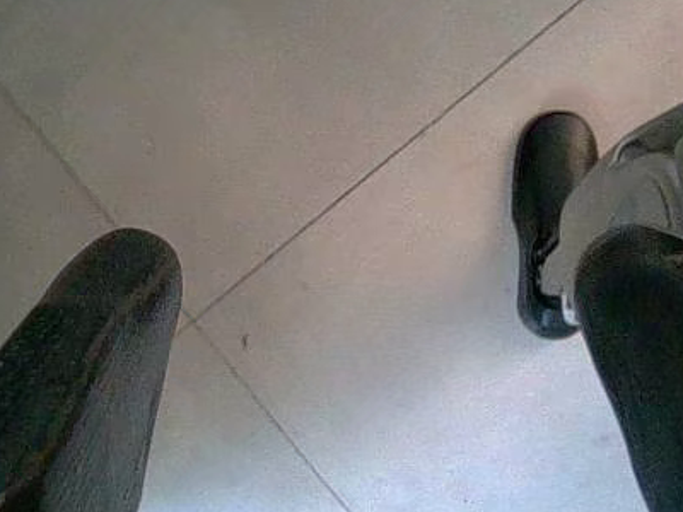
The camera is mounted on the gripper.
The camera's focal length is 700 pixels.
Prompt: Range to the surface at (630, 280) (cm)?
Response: 9

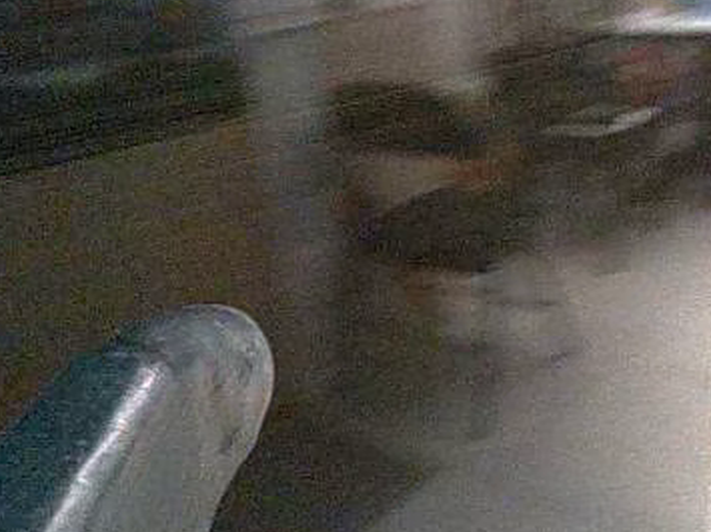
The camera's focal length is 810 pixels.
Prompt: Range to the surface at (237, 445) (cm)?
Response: 10

